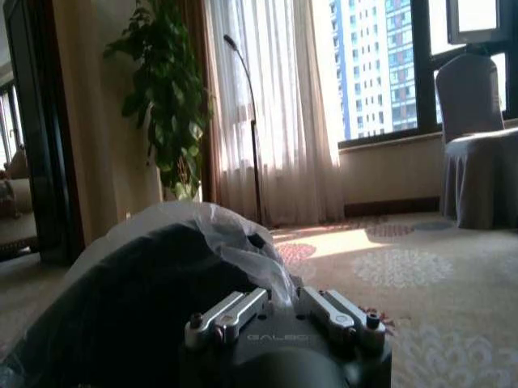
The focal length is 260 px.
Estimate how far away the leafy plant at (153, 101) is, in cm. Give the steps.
Physical size ~ 65.0 cm
Edges: (122, 111), (203, 86)
Size in the image = sqrt((203 - 122)**2 + (111 - 86)**2) = 85 px
Depth = focal length * physical size / size in the image = 260 * 65.0 / 85 = 198.8 cm
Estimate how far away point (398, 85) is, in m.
2.244
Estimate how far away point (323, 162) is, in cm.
235.8
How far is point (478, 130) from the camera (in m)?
1.826
